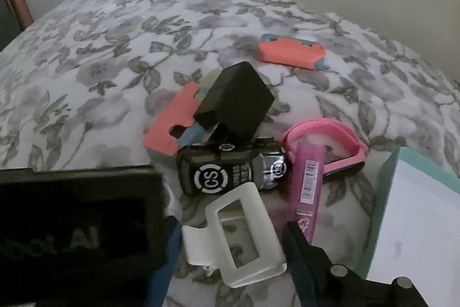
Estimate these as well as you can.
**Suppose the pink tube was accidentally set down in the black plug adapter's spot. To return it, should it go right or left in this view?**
right

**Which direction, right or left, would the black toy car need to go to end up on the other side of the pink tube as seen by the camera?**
right

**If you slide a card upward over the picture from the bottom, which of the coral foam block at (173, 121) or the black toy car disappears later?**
the coral foam block

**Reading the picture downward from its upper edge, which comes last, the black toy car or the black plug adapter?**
the black toy car

